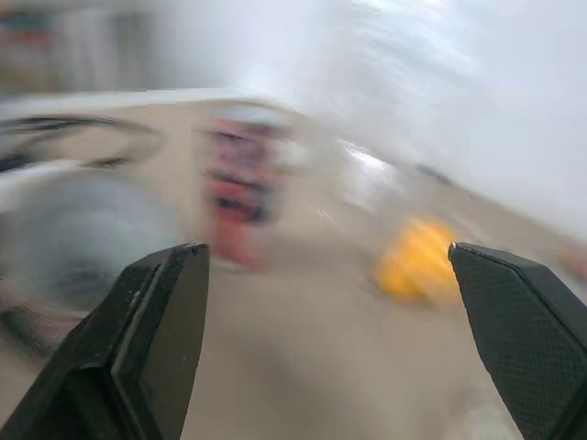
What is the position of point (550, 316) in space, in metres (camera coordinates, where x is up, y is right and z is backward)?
(-0.017, 0.046, -0.063)

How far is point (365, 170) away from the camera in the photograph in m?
0.446

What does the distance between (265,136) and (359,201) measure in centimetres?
20.2

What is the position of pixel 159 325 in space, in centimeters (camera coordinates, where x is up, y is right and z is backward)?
(-1.9, -2.4, -6.3)

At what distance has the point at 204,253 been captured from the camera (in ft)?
0.315

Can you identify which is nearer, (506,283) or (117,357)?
(117,357)

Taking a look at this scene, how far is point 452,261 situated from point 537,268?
0.029m

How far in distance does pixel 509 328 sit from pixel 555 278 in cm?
1.4

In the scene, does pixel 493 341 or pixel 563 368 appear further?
pixel 493 341

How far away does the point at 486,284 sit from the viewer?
0.084 metres

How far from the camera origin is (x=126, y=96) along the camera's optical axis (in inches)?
32.37

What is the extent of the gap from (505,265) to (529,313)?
0.041 ft

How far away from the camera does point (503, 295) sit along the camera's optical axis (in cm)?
7.7

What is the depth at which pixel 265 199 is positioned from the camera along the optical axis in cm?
32.4

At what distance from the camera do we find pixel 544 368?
64mm

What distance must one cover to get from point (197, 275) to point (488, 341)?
7.1 centimetres

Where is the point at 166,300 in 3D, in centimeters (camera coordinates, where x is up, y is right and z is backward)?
(-1.5, -2.4, -6.7)

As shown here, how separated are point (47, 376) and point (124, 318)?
13mm

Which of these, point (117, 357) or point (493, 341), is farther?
point (493, 341)

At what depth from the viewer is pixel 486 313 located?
8.5 centimetres

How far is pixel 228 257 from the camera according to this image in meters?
0.354
